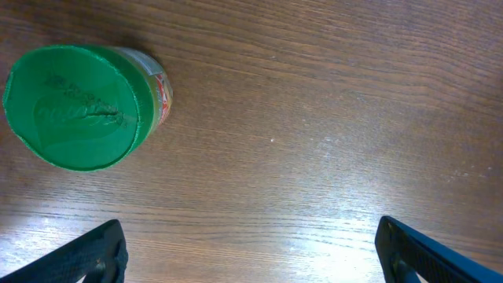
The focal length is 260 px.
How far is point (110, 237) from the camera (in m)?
0.09
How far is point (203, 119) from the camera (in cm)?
22.0
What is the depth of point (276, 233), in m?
0.26
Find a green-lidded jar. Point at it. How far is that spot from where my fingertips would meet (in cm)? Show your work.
Where the fingertips would meet: at (249, 232), depth ≈ 9.5 cm
Green-lidded jar: at (88, 95), depth ≈ 12.7 cm
Ahead = object depth - fingertip depth = 12.7 - 9.5 = 3.2 cm
Right of the fingertips ≈ -8.2 cm
Down from the fingertips ≈ -5.7 cm
Total distance = sqrt(ahead^2 + right^2 + down^2) = sqrt(3.2^2 + (-8.2)^2 + (-5.7)^2) = 10.5 cm
